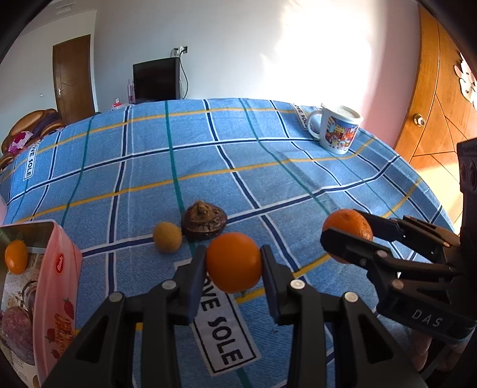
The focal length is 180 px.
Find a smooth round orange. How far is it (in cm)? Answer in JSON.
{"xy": [232, 256], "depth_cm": 10.3}
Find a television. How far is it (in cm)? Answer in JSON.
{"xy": [156, 78], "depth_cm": 125.5}
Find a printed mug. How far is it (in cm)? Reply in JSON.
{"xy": [340, 123], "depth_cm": 29.2}
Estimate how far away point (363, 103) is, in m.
0.70
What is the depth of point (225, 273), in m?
0.10
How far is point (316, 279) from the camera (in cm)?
13.9
